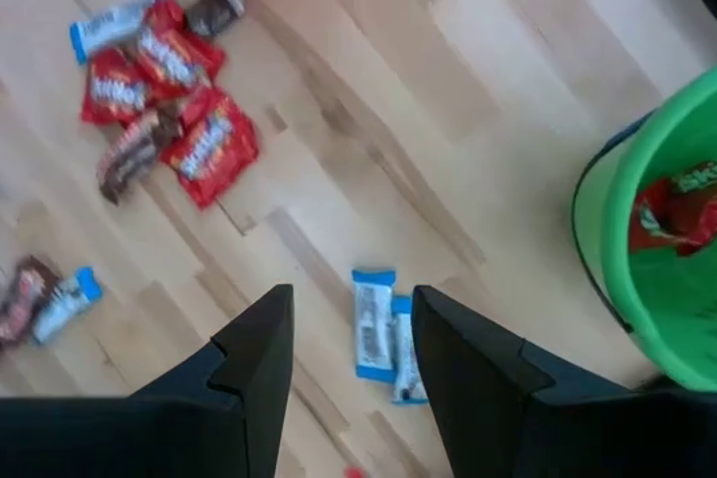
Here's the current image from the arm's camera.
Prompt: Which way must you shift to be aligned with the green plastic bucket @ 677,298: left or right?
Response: right

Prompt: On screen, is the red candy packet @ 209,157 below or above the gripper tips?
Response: above

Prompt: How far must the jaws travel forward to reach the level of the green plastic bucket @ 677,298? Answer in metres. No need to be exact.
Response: 0.16 metres

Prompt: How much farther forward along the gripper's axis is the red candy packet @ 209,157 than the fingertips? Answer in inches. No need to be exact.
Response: 10 inches

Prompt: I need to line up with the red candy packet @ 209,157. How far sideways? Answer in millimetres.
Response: left by 104 millimetres

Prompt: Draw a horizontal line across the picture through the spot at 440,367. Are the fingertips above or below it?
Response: above

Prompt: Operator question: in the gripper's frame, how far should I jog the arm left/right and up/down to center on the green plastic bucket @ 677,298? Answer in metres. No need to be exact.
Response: right by 0.23 metres; down by 0.08 metres

